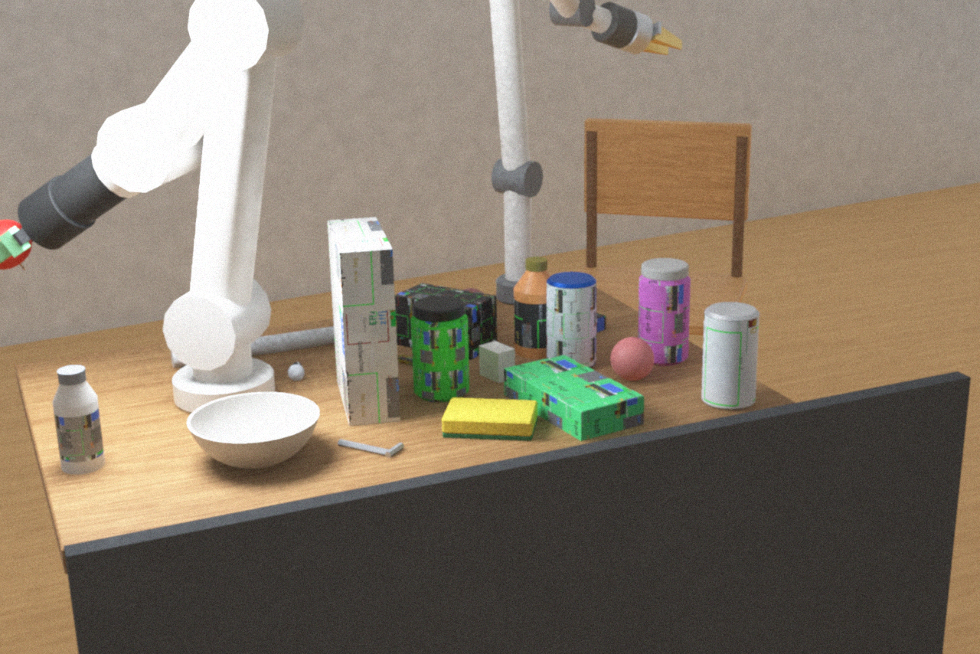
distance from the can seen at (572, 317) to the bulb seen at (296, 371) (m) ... 0.37
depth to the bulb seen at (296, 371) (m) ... 1.77
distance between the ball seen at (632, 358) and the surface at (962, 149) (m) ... 5.05
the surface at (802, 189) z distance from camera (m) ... 5.88
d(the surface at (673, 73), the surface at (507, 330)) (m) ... 3.65
